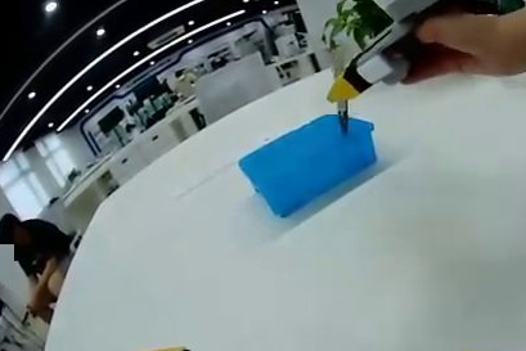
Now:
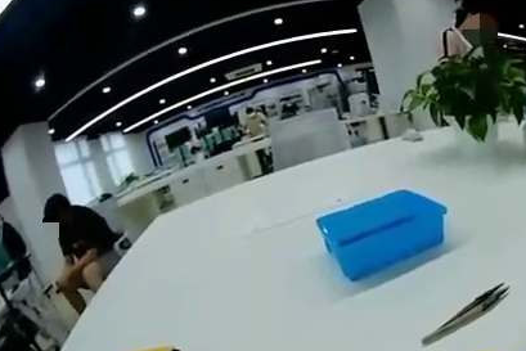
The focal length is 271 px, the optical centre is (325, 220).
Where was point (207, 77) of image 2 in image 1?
[130, 52]
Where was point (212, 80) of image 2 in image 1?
[136, 53]
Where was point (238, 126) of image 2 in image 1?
[169, 93]
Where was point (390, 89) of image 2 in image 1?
[316, 26]
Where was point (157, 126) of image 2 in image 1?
[89, 115]
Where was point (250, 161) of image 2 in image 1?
[184, 123]
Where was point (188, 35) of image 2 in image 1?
[103, 15]
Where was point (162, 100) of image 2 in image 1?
[89, 87]
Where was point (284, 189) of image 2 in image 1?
[214, 140]
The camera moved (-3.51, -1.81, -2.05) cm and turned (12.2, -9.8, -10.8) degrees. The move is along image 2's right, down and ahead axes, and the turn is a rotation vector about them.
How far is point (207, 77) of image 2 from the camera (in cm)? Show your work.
In image 1: (130, 52)
Lens distortion: too large to triangulate
Estimated depth ≈ 431.5 cm
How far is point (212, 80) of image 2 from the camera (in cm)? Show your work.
In image 1: (136, 53)
Lens distortion: too large to triangulate
Estimated depth ≈ 437.0 cm
